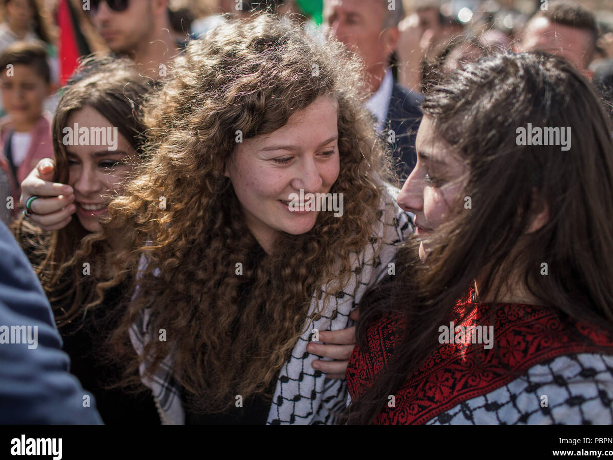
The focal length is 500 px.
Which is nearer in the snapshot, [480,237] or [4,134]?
[480,237]

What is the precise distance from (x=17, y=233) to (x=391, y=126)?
1835 mm

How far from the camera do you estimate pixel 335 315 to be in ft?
5.33

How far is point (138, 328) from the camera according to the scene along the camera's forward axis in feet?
5.71

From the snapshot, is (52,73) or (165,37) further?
(52,73)

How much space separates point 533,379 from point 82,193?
1.57 meters

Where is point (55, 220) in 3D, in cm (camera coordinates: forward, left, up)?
(173, 86, 3)

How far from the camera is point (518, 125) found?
1171 millimetres

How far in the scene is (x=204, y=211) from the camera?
1.74 meters

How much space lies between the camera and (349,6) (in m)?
3.02

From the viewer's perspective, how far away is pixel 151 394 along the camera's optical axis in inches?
70.5

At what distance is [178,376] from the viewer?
167 centimetres

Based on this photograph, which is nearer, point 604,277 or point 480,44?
point 604,277

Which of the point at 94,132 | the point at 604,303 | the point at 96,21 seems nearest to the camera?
the point at 604,303

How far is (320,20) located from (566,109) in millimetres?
3565

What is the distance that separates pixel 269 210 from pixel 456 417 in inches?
32.7

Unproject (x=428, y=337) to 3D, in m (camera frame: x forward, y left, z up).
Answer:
(1.34, -0.33, -0.29)

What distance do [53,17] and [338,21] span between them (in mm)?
5177

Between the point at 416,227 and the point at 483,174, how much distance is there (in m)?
0.37

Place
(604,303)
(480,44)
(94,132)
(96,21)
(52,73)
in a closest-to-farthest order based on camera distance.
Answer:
(604,303)
(480,44)
(94,132)
(96,21)
(52,73)

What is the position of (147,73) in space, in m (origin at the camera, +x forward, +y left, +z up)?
(2.81, 0.90, 0.88)

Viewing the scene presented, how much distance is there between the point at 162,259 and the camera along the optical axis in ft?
5.60

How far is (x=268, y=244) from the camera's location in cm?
179
